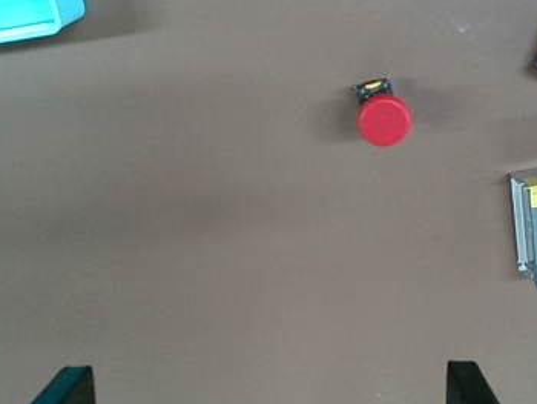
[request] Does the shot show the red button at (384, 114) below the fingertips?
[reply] no
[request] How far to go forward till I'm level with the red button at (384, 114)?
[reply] 27.1 centimeters
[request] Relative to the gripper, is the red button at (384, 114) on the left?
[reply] no
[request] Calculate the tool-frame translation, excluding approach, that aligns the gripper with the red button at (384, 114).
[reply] 6.2 centimeters right / 6.6 centimeters up
